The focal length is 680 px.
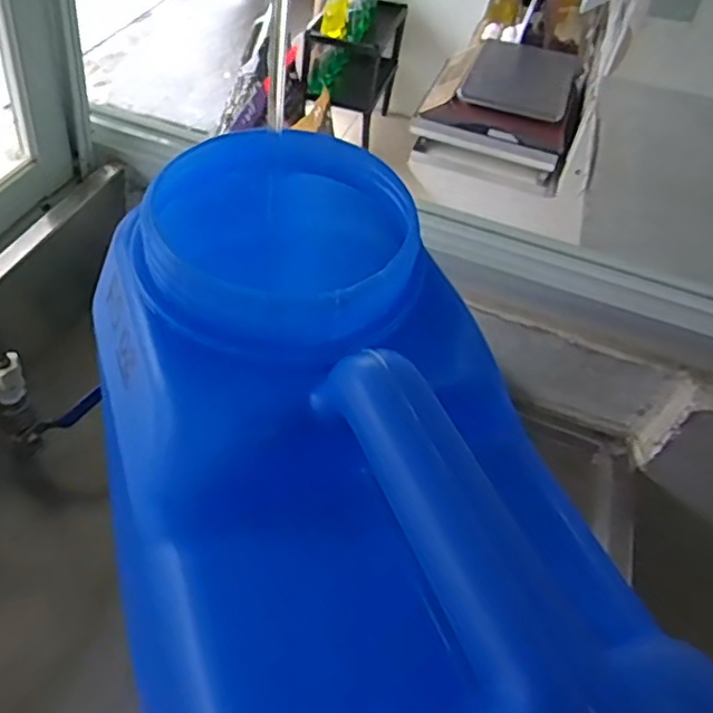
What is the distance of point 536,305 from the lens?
0.671m

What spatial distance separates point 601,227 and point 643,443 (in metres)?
0.355

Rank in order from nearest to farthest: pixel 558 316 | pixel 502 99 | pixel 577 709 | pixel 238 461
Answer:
pixel 577 709
pixel 238 461
pixel 558 316
pixel 502 99

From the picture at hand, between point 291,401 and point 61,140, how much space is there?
21.93 inches

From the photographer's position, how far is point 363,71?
7.079 ft

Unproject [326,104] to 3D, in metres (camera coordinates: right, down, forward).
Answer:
(-0.086, -0.733, 1.878)

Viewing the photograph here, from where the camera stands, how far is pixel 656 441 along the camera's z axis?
2.272 feet

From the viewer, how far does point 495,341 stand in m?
0.704

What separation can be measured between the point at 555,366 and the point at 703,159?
62.6cm

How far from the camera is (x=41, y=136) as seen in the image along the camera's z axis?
63.7 centimetres

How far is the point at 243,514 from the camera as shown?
251 mm

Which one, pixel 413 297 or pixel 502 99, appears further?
pixel 502 99

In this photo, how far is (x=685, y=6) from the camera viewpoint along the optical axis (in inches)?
42.33

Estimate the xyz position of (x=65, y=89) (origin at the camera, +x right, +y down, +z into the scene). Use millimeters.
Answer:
(-296, -271, 631)

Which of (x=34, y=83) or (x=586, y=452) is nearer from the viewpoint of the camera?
(x=34, y=83)

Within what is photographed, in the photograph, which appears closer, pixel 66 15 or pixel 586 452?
pixel 66 15

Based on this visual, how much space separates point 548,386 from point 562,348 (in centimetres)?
5.8

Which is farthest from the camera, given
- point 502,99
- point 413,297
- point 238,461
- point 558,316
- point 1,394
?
point 502,99

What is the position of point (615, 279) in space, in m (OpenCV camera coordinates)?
(0.233, -0.075, 0.643)

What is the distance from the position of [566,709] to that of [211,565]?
0.123 m

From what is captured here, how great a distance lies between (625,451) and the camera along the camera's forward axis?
28.40 inches

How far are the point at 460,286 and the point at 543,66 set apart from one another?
3.295ft

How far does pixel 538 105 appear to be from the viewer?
134.3 centimetres
